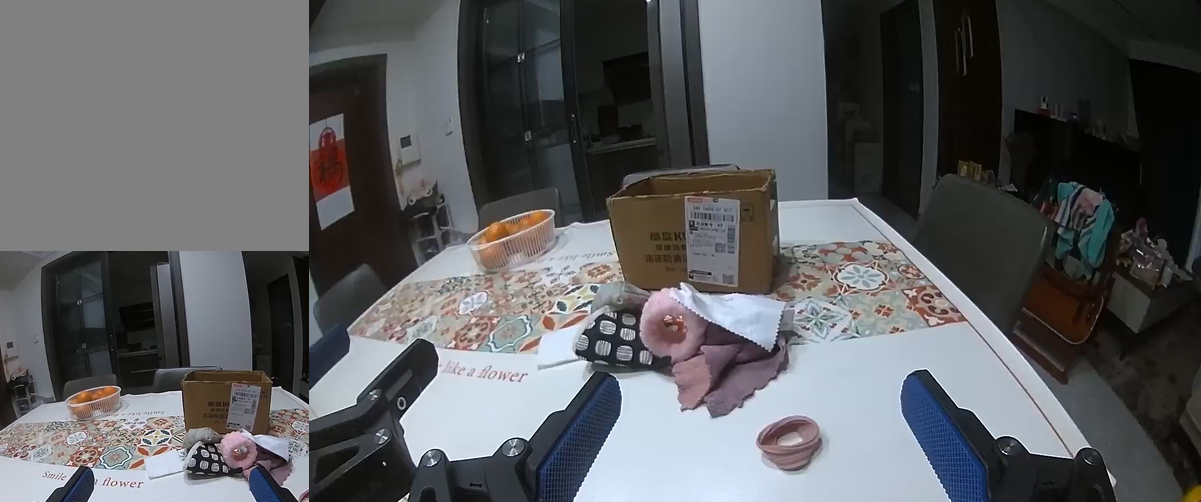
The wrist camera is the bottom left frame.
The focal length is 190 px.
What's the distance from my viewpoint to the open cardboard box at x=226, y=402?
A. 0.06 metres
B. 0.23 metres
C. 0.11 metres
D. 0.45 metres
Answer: D. 0.45 metres
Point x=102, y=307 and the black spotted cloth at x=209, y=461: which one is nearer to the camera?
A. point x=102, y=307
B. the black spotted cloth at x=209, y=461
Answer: B. the black spotted cloth at x=209, y=461
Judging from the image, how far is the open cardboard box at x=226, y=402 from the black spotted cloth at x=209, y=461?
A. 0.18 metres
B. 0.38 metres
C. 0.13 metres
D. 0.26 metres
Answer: A. 0.18 metres
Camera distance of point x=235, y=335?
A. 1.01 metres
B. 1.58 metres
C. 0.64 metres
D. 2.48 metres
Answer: B. 1.58 metres
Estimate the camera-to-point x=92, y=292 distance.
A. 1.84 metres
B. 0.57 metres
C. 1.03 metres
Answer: A. 1.84 metres
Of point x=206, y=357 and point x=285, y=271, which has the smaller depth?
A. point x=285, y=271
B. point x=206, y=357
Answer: B. point x=206, y=357
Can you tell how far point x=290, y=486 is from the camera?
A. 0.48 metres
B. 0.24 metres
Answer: B. 0.24 metres
